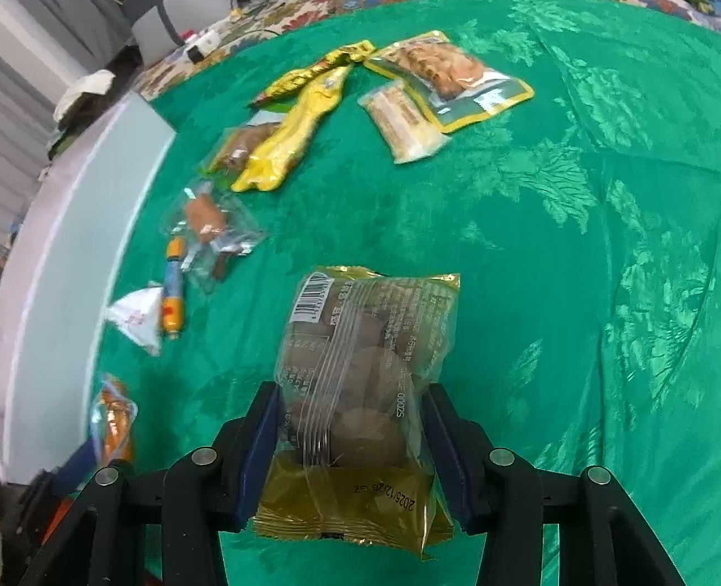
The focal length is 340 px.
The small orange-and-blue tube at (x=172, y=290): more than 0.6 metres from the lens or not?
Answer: nope
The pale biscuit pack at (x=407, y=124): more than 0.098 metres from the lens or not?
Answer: yep
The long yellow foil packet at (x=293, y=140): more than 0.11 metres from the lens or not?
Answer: yep
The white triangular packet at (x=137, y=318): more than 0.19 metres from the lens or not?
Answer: yep
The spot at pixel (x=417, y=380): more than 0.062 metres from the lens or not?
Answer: yep
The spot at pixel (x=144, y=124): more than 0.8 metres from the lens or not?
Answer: nope
